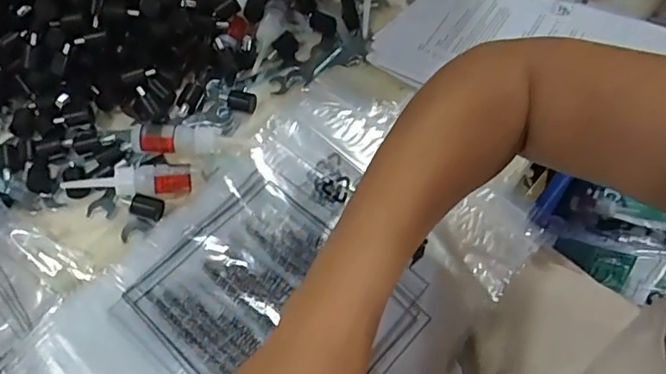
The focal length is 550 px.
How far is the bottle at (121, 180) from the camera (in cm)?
47.7
